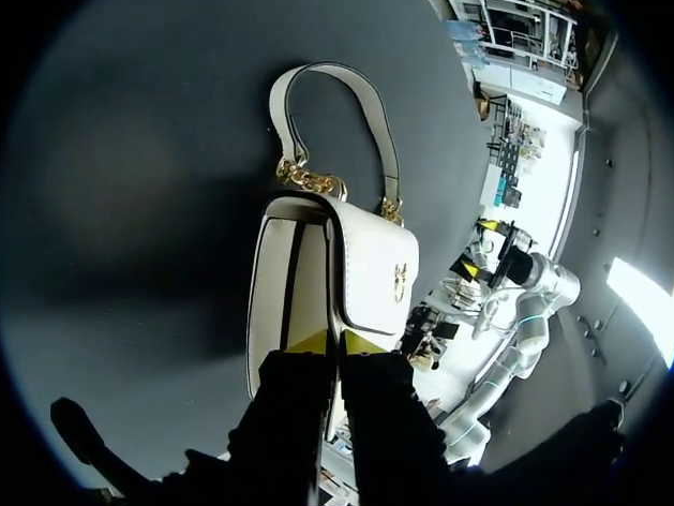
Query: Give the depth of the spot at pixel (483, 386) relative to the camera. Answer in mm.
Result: 594 millimetres.
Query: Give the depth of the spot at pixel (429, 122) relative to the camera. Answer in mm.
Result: 281 millimetres.
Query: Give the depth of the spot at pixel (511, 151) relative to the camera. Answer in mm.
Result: 3478 millimetres.
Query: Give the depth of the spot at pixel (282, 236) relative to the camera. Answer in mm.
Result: 124 millimetres.
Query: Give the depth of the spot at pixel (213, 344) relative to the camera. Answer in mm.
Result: 148 millimetres.
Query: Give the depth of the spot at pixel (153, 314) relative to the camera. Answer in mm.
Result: 102 millimetres.
